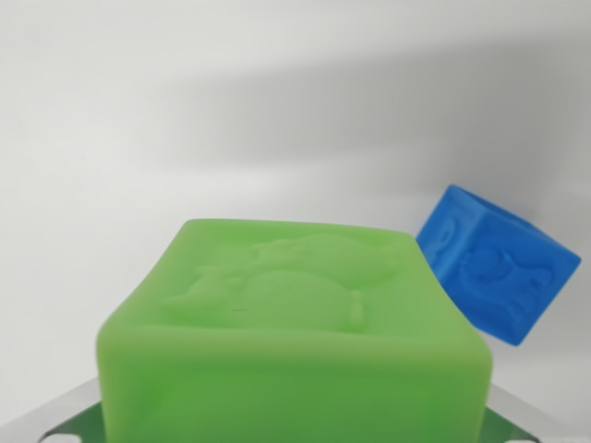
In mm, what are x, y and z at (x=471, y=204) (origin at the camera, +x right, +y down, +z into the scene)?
(81, -9, 225)

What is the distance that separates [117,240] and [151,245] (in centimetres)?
1.9

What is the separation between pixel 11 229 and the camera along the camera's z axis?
268mm

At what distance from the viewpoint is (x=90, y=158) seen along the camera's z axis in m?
0.26

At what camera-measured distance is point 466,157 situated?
25.4 centimetres

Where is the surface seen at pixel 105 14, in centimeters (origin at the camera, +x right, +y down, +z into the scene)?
(-9.8, -10.4, 23.4)

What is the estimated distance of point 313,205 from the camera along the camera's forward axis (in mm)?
262

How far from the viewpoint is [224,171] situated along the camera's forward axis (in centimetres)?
25.7

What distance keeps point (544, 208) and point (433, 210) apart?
0.201 ft

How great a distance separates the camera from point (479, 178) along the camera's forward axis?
0.844 ft

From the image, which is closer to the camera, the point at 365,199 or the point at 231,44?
the point at 231,44

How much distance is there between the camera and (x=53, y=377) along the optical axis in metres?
0.30

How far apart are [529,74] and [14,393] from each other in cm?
35.9

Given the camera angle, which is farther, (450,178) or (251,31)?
(450,178)

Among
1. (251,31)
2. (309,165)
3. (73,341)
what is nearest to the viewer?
(251,31)

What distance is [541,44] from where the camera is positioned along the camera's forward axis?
0.777 ft

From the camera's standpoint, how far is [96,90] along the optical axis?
245 mm

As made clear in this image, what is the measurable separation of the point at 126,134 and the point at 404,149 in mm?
149

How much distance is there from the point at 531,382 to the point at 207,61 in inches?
10.69

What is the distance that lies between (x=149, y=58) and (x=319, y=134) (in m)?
0.10

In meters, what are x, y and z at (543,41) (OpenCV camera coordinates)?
(0.121, -0.091, 0.236)

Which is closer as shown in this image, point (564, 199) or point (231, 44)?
point (231, 44)

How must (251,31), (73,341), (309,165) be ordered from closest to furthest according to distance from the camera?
(251,31)
(309,165)
(73,341)
